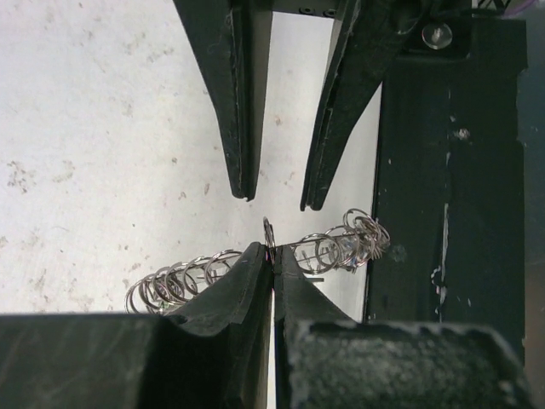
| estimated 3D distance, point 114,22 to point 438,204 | 38.8 cm. |
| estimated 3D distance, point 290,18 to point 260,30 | 30.4 cm. |
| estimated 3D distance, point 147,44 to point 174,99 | 7.3 cm. |
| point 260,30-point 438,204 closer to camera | Point 260,30. |
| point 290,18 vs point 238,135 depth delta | 26.7 cm. |
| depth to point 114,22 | 40.8 cm. |
